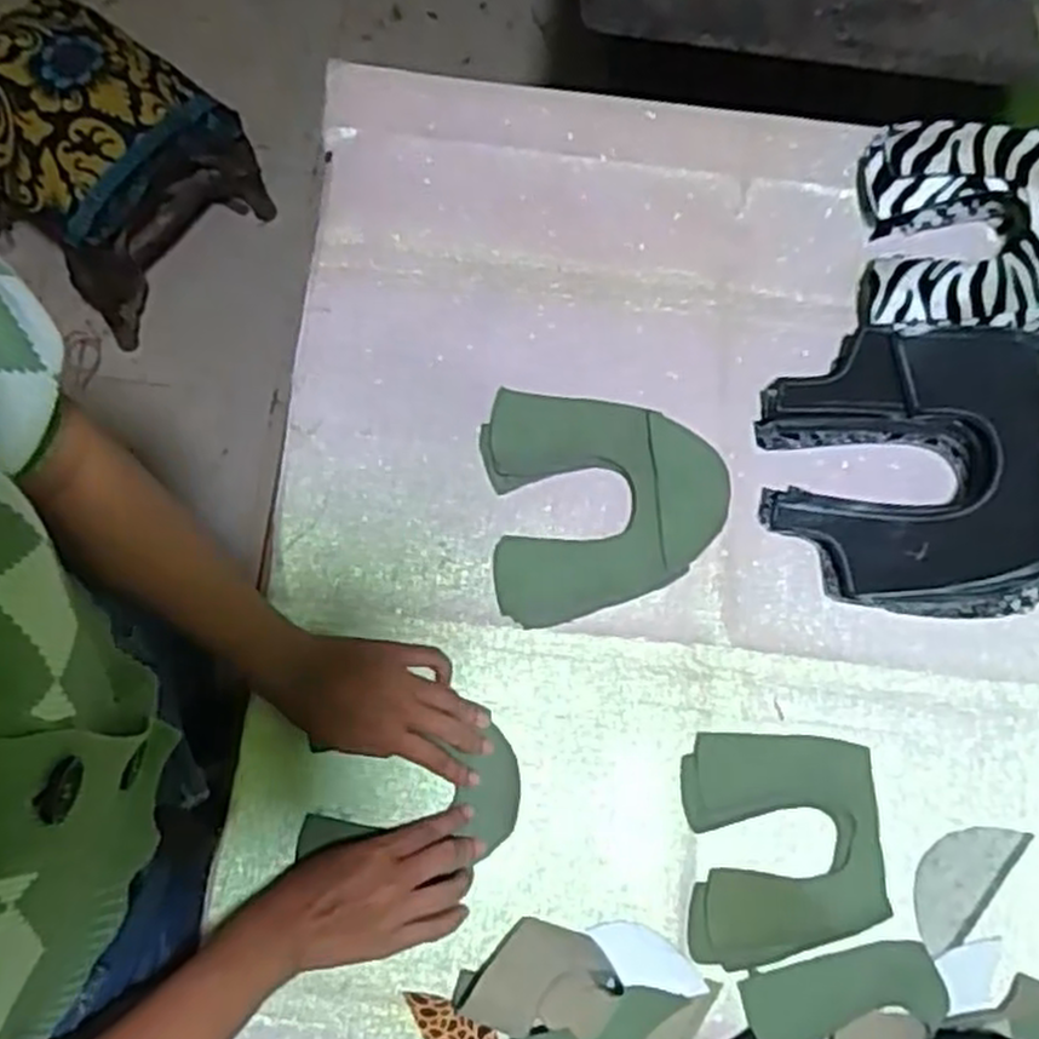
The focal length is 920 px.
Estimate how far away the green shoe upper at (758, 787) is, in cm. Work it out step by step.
Endpoints: (751, 733), (751, 970)
True size: about 16.0 cm
Apparent size = 970 - 733 = 237 px
Distance from the camera = focal length * true size / apparent size = 920 * 16.0 / 237 = 62.1 cm
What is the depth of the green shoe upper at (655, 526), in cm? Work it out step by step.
Endpoints: (487, 477), (729, 477)
True size: about 17.4 cm
Apparent size = 729 - 487 = 242 px
Distance from the camera = focal length * true size / apparent size = 920 * 17.4 / 242 = 66.1 cm
